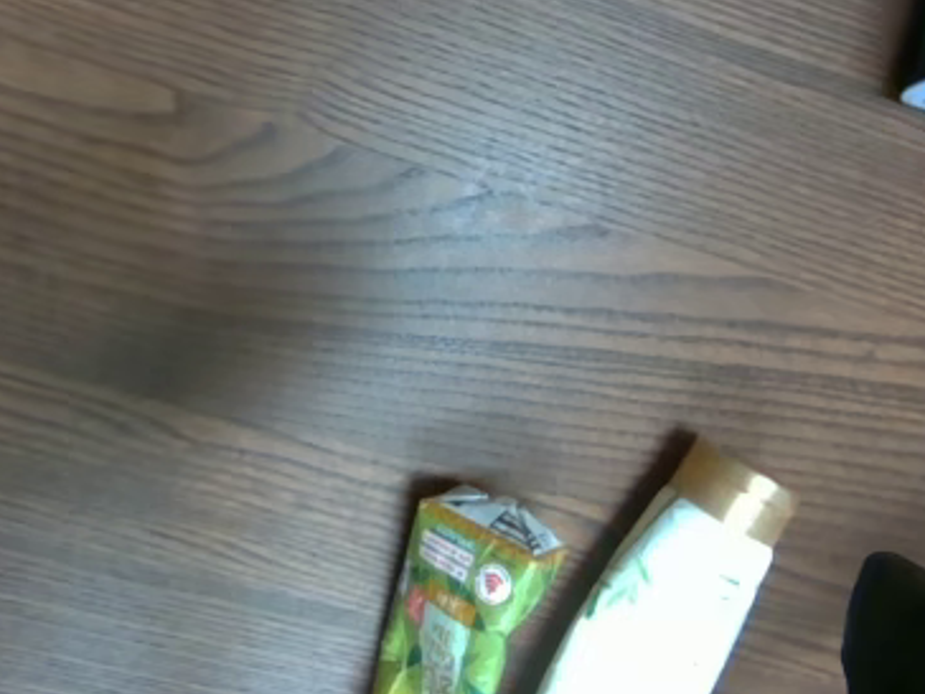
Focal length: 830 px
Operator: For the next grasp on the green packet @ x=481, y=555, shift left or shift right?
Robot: Right.
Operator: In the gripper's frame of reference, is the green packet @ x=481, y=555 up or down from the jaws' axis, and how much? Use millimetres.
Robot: 151 millimetres down.
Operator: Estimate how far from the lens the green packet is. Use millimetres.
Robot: Approximately 315 millimetres.
